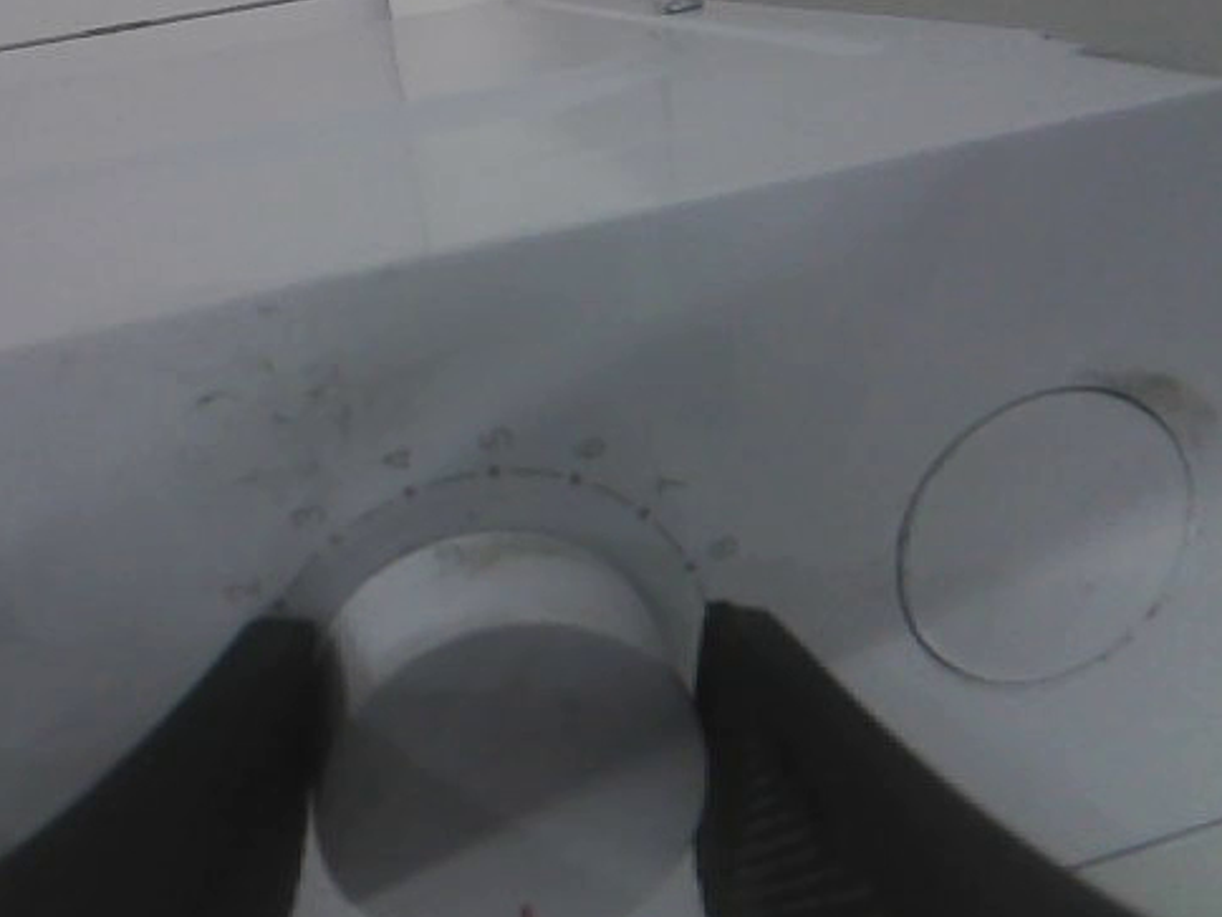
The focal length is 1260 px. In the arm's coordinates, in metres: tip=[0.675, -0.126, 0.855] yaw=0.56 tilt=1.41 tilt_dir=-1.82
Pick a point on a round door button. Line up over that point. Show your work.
Round door button: at (1044, 539)
Where the gripper would land: (501, 702)
Error right in the picture ≈ -0.007 m, after correcting for the viewing angle (in raw pixels, the point is right of the landing spot)
Error up in the picture ≈ -0.012 m, after correcting for the viewing angle (in raw pixels, the point is above the landing spot)
Picture right, in the arm's axes = (cos(yaw), sin(yaw)) = (cos(0.56), sin(0.56)) = (0.847, 0.531)
Picture up, in the arm's axes = (-sin(yaw), cos(yaw)) = (-0.531, 0.847)
Move = error right × picture right + error up × picture up = -0.007 × (0.847, 0.531) + (-0.012) × (-0.531, 0.847) = (0.000, -0.014) m
Target = tip + move = (0.675, -0.126) + (0.000, -0.014) = (0.675, -0.140) m
Length of the move = √(0.000² + (-0.014)²) = 0.014 m
Lined up already (within 0.02 m)? 0.014 < 0.02, so yes
